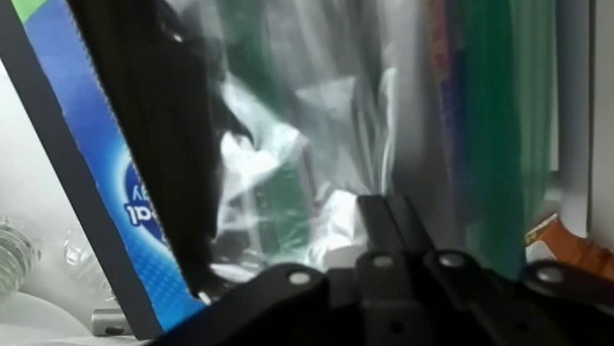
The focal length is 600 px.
What is the distance between the camera and the blue cardboard box located at (x=71, y=109) in millimeters? Just the number.
Answer: 170
Depth estimate for the spot at pixel (x=326, y=199), please. [millimeters] Just the number.
Answer: 182
Depth estimate for the spot at pixel (x=130, y=79), please. [millimeters] Just the number.
Answer: 167
Work out how far the spot at pixel (x=180, y=191) is from the camera's viewpoint. [millimeters] Just the number.
Answer: 186
quick q: the spot at pixel (x=491, y=254) farther from cam than the spot at pixel (x=556, y=43)?
Answer: no
